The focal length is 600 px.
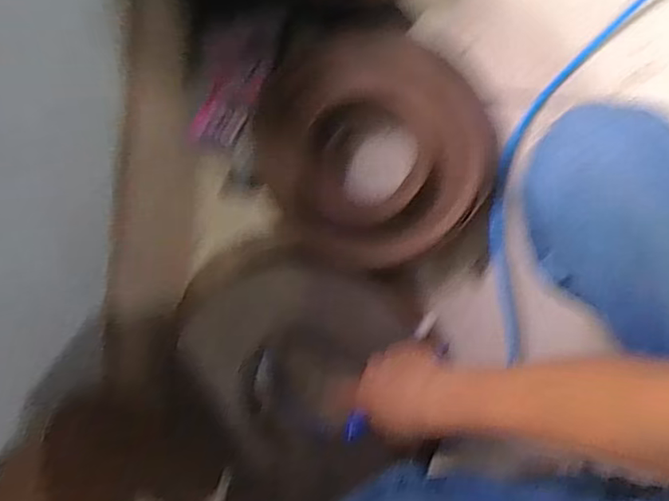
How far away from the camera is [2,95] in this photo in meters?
0.439

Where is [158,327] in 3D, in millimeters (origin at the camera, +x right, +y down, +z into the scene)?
(-197, 90, 767)

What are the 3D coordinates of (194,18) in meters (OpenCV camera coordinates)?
(-0.155, -0.270, 0.735)

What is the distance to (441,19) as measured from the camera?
0.726m

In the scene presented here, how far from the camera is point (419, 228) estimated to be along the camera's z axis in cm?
71.3

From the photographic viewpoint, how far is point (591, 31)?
2.310 feet

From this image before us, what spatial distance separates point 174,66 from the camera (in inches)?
28.10

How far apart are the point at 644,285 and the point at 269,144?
1.558 feet

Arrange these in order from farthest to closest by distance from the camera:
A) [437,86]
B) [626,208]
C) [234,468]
1. [234,468]
2. [437,86]
3. [626,208]

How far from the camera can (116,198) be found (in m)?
0.667

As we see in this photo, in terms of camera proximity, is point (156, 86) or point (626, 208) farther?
point (156, 86)

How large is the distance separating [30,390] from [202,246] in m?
0.309

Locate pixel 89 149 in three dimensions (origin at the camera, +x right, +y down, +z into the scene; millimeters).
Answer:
(-207, -90, 580)

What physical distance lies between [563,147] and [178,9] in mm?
501

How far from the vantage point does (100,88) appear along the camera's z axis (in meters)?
0.586

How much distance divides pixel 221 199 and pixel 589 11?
0.524 meters

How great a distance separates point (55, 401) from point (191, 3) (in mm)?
443

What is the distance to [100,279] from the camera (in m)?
0.645

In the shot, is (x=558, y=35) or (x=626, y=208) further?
(x=558, y=35)

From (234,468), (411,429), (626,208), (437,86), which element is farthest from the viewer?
(234,468)

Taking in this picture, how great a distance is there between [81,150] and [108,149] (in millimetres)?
60

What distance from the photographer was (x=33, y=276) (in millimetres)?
508

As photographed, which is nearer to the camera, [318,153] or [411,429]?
[411,429]
